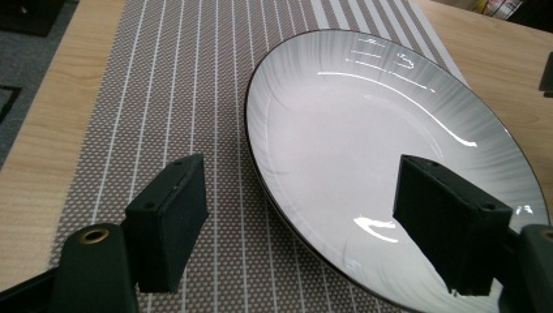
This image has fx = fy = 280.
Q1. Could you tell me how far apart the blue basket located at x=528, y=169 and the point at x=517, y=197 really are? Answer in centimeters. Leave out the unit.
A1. not in view

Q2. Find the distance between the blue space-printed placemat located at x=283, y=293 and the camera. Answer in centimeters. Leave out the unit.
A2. can't see any blue space-printed placemat

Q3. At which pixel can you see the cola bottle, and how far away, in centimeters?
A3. no cola bottle in this image

Q4. Point to the placemat.
A4. x=181, y=98

Q5. Give the pixel coordinates of a plate.
A5. x=364, y=131

